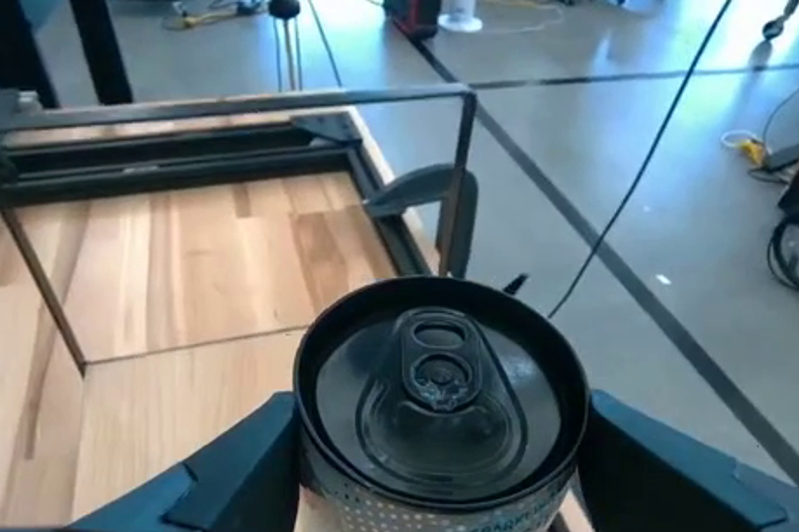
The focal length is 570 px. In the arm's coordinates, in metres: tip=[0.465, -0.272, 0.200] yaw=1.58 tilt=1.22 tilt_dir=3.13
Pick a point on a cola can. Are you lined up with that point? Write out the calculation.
Cola can: pixel (441, 390)
Going straight down, the gripper lands at: (446, 412)
Gap right in the image ≈ -0.002 m
Gap up in the image ≈ -0.003 m
Image right, in the arm's axes = (cos(yaw), sin(yaw)) = (cos(1.58), sin(1.58)) = (-0.009, 1.000)
Image up, in the arm's axes = (-sin(yaw), cos(yaw)) = (-1.000, -0.009)
Move = gap right * image right + gap up * image up = -0.002 * (-0.009, 1.000) + (-0.003) * (-1.000, -0.009) = (0.003, -0.002) m
Target = tip + move = (0.465, -0.272) + (0.003, -0.002) = (0.468, -0.274) m
Distance to move = sqrt(0.003^2 + (-0.002)^2) = 0.004 m
Lined up (within 0.02 m)? 0.004 < 0.02, so yes
